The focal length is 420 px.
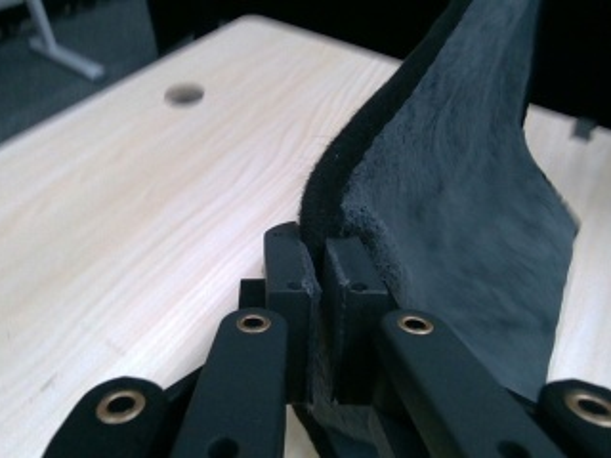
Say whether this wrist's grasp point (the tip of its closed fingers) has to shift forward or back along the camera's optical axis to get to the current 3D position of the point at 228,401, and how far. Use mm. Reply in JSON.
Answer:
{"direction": "back", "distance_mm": 62}

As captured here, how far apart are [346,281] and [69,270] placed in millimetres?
319

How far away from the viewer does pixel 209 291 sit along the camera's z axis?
32.6 centimetres

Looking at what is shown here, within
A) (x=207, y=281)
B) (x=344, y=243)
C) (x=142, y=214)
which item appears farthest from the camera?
(x=142, y=214)

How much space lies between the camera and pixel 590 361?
321mm

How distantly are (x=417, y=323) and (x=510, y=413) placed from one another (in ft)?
0.075

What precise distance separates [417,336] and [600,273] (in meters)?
0.392

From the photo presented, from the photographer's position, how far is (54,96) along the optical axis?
1.678 meters

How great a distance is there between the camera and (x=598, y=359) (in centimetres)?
32.3

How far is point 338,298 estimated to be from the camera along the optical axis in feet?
0.261

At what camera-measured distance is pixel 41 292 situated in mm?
309

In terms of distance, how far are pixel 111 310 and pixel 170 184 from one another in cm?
14.5

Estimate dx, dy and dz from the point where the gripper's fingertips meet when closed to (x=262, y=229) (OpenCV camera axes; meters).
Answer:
(-0.040, -0.007, 0.259)

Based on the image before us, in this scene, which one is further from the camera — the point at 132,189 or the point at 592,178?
the point at 592,178

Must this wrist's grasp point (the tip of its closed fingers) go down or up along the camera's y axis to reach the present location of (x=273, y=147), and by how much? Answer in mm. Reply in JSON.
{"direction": "up", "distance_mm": 97}

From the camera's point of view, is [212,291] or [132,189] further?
[132,189]

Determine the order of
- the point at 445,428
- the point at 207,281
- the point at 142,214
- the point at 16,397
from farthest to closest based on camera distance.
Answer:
1. the point at 142,214
2. the point at 207,281
3. the point at 16,397
4. the point at 445,428

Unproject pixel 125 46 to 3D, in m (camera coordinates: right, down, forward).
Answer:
(-0.906, -0.915, 2.001)

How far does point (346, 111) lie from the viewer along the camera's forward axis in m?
0.514

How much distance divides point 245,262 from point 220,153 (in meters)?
0.150

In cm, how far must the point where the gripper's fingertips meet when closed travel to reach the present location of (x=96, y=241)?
29.7

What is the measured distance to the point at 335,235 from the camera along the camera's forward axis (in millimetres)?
102

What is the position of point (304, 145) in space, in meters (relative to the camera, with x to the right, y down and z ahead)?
(-0.002, -0.092, 0.461)

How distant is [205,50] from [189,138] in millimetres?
213

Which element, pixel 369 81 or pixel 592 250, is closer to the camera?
pixel 592 250

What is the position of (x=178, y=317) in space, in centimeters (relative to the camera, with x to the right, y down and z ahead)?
(-9.7, 6.7, 30.8)

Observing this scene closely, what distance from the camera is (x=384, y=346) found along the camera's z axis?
0.225 feet
